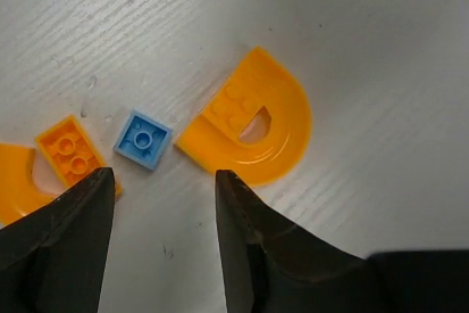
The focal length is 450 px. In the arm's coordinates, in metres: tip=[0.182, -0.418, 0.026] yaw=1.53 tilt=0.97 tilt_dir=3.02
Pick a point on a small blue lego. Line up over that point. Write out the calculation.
Small blue lego: at (143, 140)
Spot straight below the gripper: (166, 177)
Error right in the picture ≈ -0.009 m
Error up in the picture ≈ 0.013 m
Picture right, in the arm's axes = (cos(yaw), sin(yaw)) = (cos(1.53), sin(1.53)) = (0.041, 0.999)
Picture up, in the arm's axes = (-sin(yaw), cos(yaw)) = (-0.999, 0.041)
Move = error right · picture right + error up · picture up = -0.009 · (0.041, 0.999) + 0.013 · (-0.999, 0.041) = (-0.013, -0.008) m
Target = tip + move = (0.182, -0.418) + (-0.013, -0.008) = (0.169, -0.426) m
Length of the move = √((-0.013)² + (-0.008)²) = 0.015 m
Lined up already (within 0.02 m)? 0.015 < 0.02, so yes
